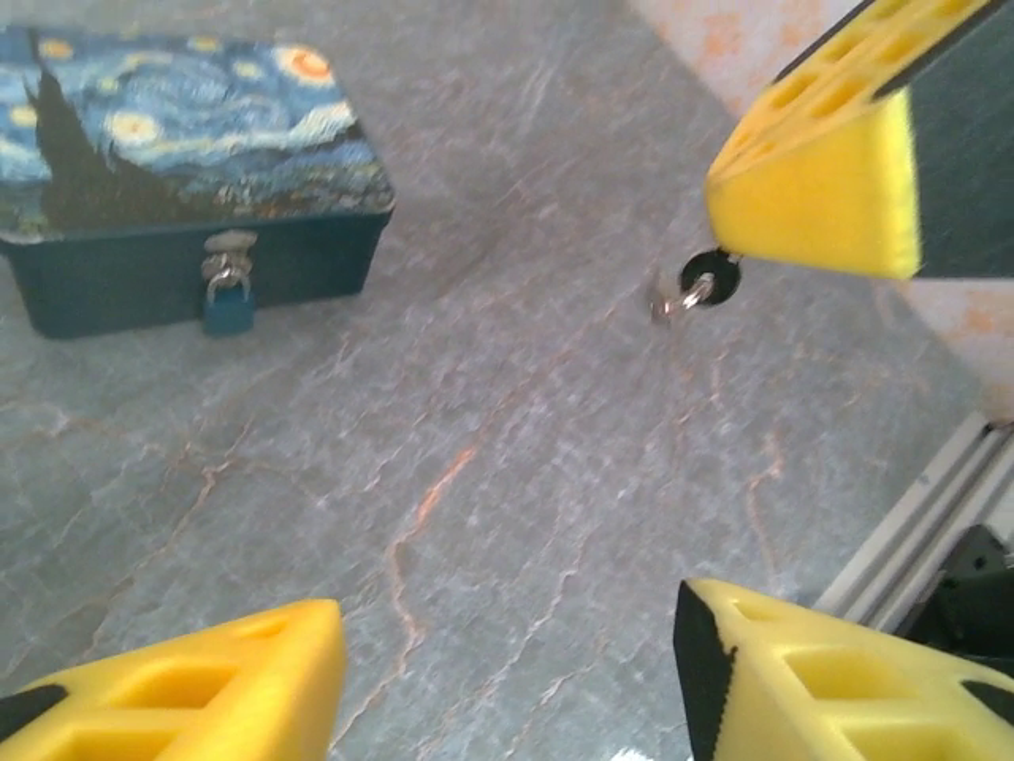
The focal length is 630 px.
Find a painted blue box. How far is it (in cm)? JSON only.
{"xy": [149, 146], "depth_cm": 28.1}
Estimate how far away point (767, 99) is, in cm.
13.9
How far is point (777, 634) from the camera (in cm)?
7.3
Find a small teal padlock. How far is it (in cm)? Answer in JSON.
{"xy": [230, 302], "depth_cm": 31.3}
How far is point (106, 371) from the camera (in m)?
0.297
